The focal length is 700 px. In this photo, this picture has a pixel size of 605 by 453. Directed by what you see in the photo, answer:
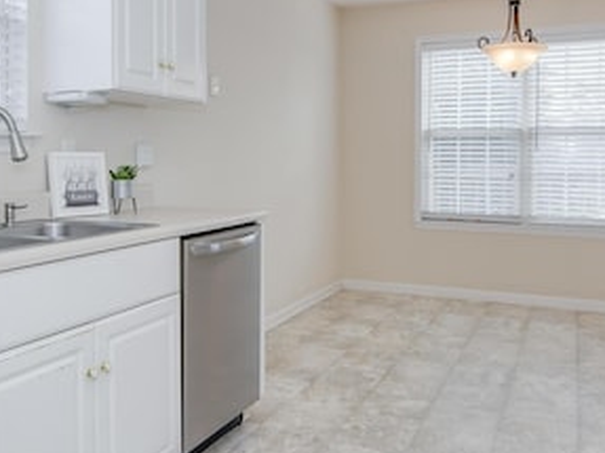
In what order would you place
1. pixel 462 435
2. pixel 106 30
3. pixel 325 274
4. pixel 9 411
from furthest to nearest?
pixel 325 274 → pixel 462 435 → pixel 106 30 → pixel 9 411

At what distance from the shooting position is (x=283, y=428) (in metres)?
3.00

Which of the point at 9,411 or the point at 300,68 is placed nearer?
the point at 9,411

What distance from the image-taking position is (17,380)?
172 centimetres

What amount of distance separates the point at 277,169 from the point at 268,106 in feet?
1.45

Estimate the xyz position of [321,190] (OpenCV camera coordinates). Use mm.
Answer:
(137, -294, 5537)

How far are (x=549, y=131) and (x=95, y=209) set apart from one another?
3.79 m

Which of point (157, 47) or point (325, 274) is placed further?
point (325, 274)

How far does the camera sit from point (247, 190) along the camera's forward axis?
4319mm

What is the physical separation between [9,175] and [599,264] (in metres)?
4.32

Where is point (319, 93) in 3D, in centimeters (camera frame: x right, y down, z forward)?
(12, -104, 542)

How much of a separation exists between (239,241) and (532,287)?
3.42m

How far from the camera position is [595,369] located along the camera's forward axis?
395 centimetres

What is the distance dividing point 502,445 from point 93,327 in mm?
1751

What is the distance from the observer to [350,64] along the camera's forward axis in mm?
5791

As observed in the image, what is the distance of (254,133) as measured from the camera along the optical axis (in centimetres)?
438

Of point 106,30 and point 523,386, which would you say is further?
point 523,386

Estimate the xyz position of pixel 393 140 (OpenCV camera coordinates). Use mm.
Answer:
(728, -719, 5764)

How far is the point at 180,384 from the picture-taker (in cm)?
246

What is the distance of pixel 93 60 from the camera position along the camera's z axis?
7.99ft

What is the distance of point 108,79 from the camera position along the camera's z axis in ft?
7.96

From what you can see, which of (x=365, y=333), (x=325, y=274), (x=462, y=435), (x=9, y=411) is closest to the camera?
(x=9, y=411)

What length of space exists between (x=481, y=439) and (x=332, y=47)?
11.5ft
